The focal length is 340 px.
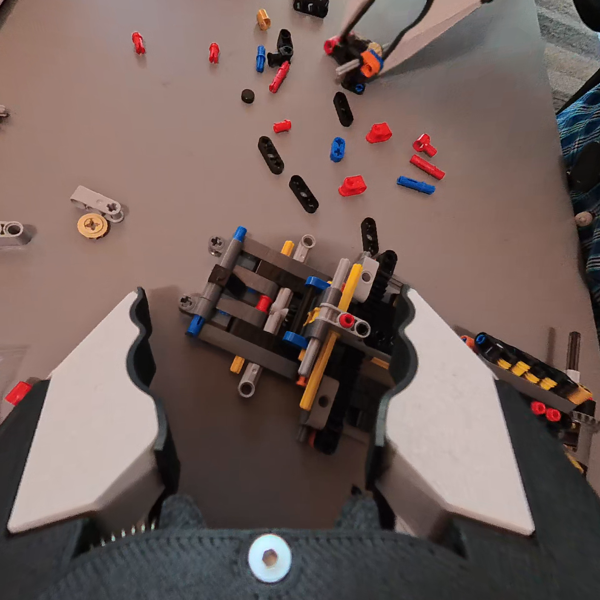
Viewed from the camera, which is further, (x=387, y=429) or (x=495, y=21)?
(x=495, y=21)

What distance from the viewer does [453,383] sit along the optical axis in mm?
87

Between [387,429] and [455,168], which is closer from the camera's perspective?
[387,429]

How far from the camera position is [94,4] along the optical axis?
0.658 ft

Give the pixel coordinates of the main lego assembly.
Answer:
(288, 328)

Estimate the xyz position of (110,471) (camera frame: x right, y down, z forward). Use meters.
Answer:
(-0.036, 0.033, 0.060)

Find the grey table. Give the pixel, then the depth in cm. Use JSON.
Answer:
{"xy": [85, 22], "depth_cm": 19.5}

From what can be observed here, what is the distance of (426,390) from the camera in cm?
8.4

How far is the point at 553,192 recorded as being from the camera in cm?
26.8

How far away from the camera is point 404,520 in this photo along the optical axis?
0.068 metres

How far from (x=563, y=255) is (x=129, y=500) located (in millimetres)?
289

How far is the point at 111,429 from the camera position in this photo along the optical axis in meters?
0.068

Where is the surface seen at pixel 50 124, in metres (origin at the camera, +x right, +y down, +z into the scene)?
(-0.127, -0.088, 0.169)

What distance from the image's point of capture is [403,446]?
69mm

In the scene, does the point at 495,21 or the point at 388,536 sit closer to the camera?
the point at 388,536

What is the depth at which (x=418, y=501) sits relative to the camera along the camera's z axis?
0.063m

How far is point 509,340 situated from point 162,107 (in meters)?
0.240

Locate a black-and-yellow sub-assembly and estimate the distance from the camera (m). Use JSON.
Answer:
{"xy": [527, 372], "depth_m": 0.171}

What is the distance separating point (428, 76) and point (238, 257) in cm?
21.4

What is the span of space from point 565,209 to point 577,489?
0.859 feet
